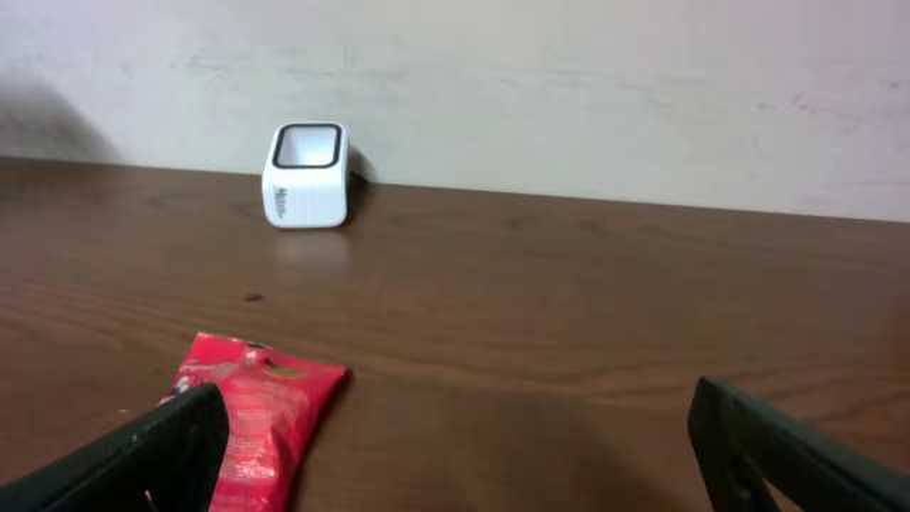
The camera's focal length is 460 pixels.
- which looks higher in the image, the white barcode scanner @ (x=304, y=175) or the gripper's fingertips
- The white barcode scanner @ (x=304, y=175).
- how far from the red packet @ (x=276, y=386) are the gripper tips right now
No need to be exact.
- 0.21 metres.
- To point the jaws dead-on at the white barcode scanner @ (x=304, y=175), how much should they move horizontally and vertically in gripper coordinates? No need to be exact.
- Left 0.15 metres, down 0.05 metres.
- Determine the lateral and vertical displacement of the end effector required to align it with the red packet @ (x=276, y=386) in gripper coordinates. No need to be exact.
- Left 0.10 metres, down 0.11 metres.
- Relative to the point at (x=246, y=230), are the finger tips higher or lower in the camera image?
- Lower.
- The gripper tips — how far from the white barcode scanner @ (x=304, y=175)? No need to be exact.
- 0.43 metres.
